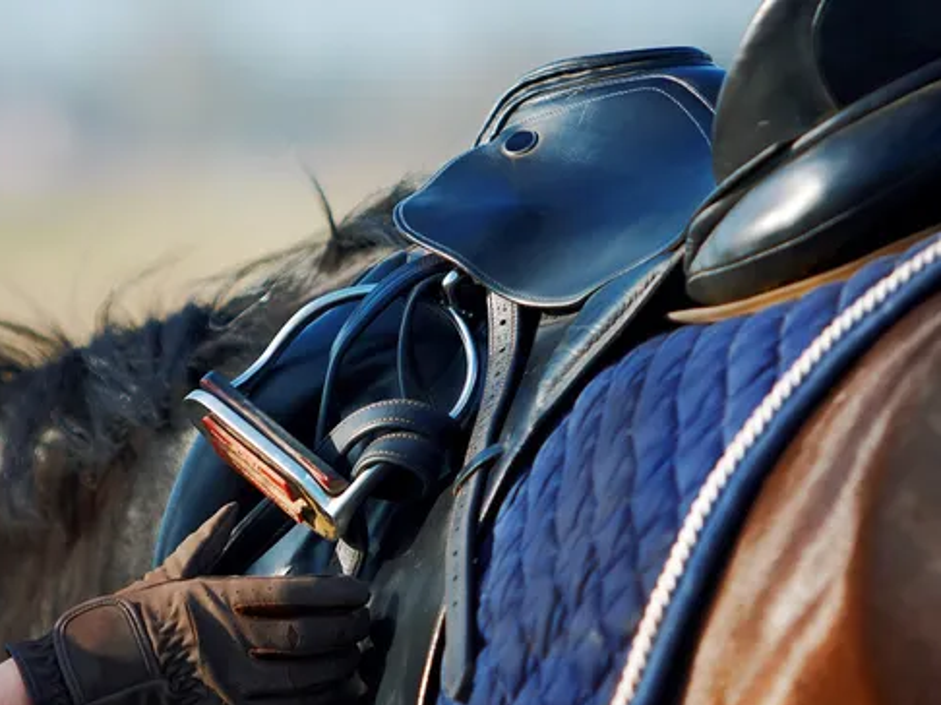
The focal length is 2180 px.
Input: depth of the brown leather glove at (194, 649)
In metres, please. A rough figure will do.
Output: 1.19
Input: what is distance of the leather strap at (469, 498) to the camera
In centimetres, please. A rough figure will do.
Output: 113
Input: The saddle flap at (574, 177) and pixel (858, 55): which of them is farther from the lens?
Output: saddle flap at (574, 177)
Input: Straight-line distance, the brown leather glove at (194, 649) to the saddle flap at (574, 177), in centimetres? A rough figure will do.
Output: 35
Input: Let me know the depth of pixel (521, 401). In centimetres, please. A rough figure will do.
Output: 116
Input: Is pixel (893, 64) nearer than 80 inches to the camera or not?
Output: Yes.
